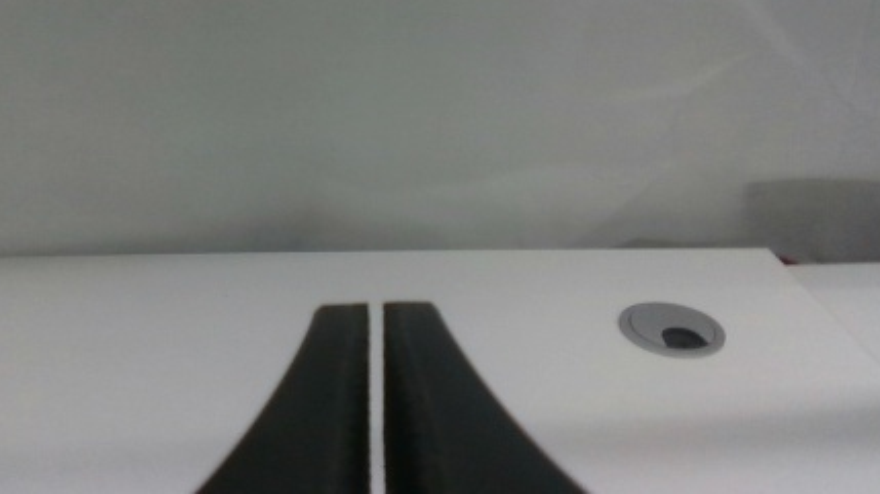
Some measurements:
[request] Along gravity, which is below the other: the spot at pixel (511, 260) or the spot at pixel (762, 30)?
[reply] the spot at pixel (511, 260)
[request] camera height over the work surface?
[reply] 263mm
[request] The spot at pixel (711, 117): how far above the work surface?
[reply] 84mm
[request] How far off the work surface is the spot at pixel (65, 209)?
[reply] 29mm
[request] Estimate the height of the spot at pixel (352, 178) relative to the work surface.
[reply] 46mm
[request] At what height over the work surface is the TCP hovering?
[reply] 196mm
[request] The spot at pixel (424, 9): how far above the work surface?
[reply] 161mm
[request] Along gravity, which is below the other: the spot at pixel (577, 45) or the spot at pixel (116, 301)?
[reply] the spot at pixel (116, 301)
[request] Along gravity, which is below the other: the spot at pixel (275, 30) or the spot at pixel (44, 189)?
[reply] the spot at pixel (44, 189)
